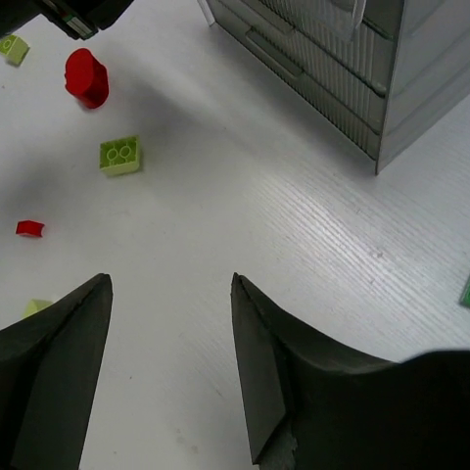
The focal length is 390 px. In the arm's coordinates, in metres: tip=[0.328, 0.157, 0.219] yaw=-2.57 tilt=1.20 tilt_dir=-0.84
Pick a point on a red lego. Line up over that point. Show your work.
Red lego: at (85, 73)
Spot straight below the gripper: (268, 320)
Offset right in the picture: about -0.188 m
Offset up in the picture: about 0.279 m
Picture right, in the arm's axes = (cos(yaw), sin(yaw)) = (cos(-2.57), sin(-2.57)) = (-0.841, -0.541)
Picture up, in the arm's axes = (-sin(yaw), cos(yaw)) = (0.541, -0.841)
Move = offset right * picture right + offset up * picture up = -0.188 * (-0.841, -0.541) + 0.279 * (0.541, -0.841) = (0.309, -0.133) m
Goal = tip + move = (0.328, 0.157) + (0.309, -0.133) = (0.637, 0.024) m
Distance to move = sqrt(0.309^2 + (-0.133)^2) = 0.336 m
Already lined up (within 0.02 m)? 0.336 >= 0.02, so no
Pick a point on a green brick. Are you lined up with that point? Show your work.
Green brick: at (120, 156)
Spot straight below the gripper: (268, 320)
Offset right in the picture: about -0.144 m
Offset up in the picture: about 0.173 m
Picture right, in the arm's axes = (cos(yaw), sin(yaw)) = (cos(-2.57), sin(-2.57)) = (-0.841, -0.541)
Picture up, in the arm's axes = (-sin(yaw), cos(yaw)) = (0.541, -0.841)
Move = offset right * picture right + offset up * picture up = -0.144 * (-0.841, -0.541) + 0.173 * (0.541, -0.841) = (0.215, -0.068) m
Goal = tip + move = (0.328, 0.157) + (0.215, -0.068) = (0.543, 0.089) m
Distance to move = sqrt(0.215^2 + (-0.068)^2) = 0.225 m
Lined up (within 0.02 m)? 0.225 >= 0.02, so no
